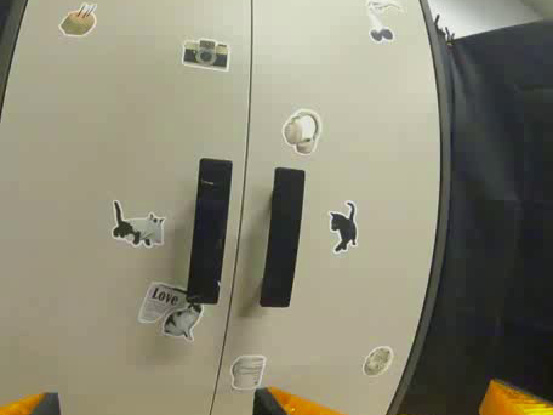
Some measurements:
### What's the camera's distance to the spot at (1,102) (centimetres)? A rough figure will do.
30cm

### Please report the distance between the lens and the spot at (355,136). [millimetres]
424mm

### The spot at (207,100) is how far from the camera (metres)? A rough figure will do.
0.37m

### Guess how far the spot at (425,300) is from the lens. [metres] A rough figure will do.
0.44m

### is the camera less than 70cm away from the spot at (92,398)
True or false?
true

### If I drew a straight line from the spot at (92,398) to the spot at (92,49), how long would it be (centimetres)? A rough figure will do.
42cm

